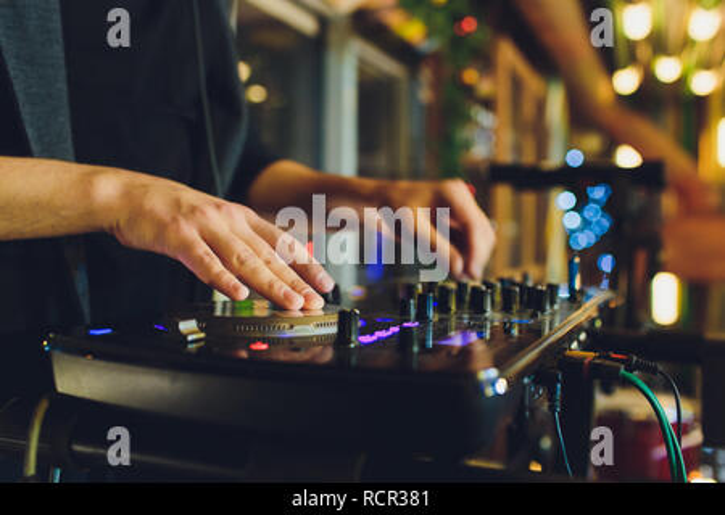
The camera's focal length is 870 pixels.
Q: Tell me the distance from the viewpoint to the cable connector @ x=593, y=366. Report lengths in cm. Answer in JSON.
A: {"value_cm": 96.8}
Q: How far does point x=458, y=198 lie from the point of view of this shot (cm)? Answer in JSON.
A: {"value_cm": 135.5}
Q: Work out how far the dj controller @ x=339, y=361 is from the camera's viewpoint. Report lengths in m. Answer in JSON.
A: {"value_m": 0.778}
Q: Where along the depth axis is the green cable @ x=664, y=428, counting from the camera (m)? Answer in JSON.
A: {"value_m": 0.933}
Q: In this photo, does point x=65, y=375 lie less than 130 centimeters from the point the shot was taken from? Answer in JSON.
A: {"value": true}
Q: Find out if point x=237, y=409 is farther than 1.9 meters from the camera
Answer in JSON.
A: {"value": false}
